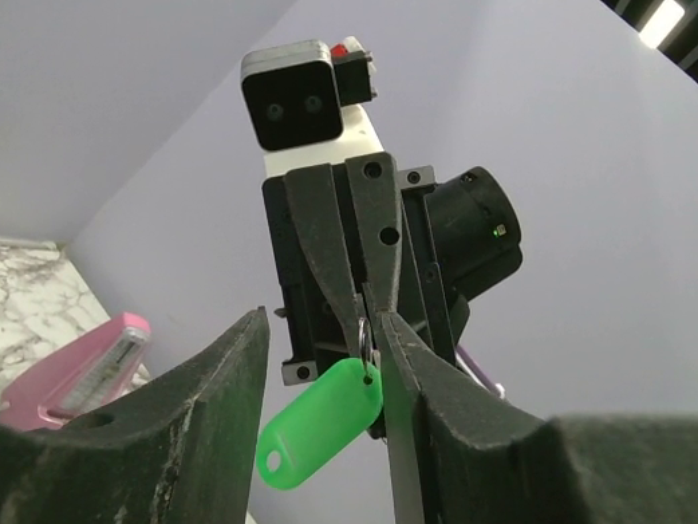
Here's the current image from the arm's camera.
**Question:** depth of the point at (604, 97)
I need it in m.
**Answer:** The depth is 0.771m.

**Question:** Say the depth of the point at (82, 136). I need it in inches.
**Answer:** It's about 32.2in away.

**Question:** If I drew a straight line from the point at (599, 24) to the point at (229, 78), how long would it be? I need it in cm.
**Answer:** Around 61.3cm, point to point.

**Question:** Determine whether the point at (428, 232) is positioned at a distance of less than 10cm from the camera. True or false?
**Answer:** False

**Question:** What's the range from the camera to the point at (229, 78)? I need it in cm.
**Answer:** Roughly 94.3cm from the viewpoint.

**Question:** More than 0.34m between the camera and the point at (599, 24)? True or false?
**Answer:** True

